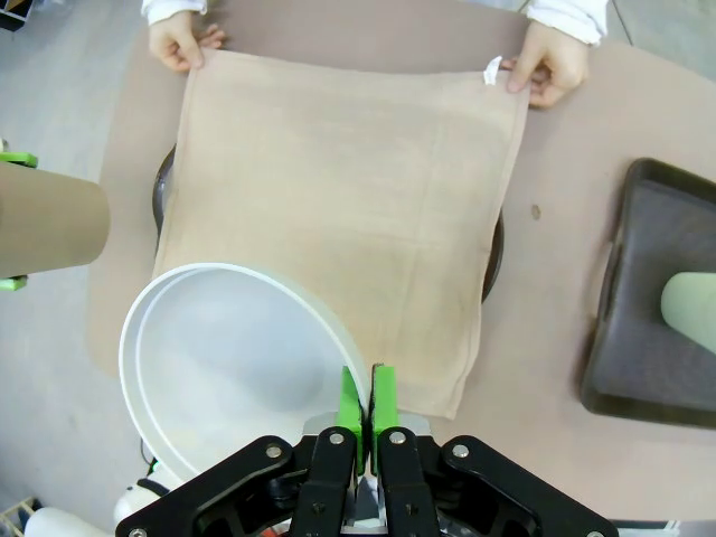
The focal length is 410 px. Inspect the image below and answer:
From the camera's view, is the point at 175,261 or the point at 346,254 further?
the point at 175,261

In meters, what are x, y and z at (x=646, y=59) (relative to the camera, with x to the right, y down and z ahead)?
(0.350, -0.265, 0.354)

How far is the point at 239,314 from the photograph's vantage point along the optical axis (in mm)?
167

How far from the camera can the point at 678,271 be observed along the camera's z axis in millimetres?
369

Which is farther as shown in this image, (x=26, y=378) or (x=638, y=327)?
(x=26, y=378)

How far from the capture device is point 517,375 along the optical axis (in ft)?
1.401

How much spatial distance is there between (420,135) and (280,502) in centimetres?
39.7

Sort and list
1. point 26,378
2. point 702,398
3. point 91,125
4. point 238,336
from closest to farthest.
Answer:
point 238,336 < point 702,398 < point 91,125 < point 26,378

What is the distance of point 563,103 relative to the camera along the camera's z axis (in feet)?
1.272

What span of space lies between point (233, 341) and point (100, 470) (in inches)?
94.45

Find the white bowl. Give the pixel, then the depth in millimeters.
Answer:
[229,359], 175 millimeters

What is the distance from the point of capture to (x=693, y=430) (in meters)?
0.378

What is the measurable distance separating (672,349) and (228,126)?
23.86 inches

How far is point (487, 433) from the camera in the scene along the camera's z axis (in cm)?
44.0

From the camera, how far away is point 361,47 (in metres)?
0.430

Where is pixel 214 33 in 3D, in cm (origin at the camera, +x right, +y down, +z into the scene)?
(-19.5, -33.0, 45.5)

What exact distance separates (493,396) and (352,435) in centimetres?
37.6

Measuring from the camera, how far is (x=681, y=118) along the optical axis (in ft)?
1.155
